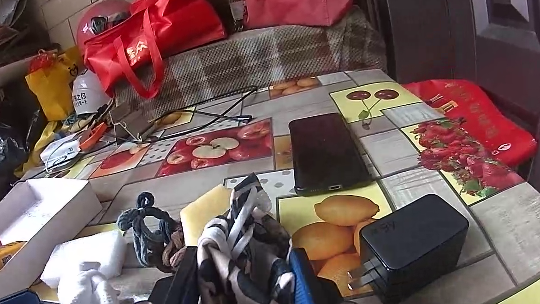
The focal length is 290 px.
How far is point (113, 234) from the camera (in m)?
0.246
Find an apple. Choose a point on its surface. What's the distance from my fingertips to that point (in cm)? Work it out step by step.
Where the fingertips would meet: pixel (248, 260), depth ≈ 12.9 cm
Apple: pixel (258, 129), depth ≈ 41.2 cm
Ahead = object depth − fingertip depth = 41.2 − 12.9 = 28.3 cm
Right of the fingertips ≈ 1.7 cm
Down from the fingertips ≈ -11.2 cm
Distance = √(ahead² + right² + down²) = √(28.3² + 1.7² + (-11.2)²) = 30.5 cm
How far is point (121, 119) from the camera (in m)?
0.535
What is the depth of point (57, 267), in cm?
22.1
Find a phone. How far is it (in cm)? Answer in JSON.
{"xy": [327, 158], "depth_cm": 29.0}
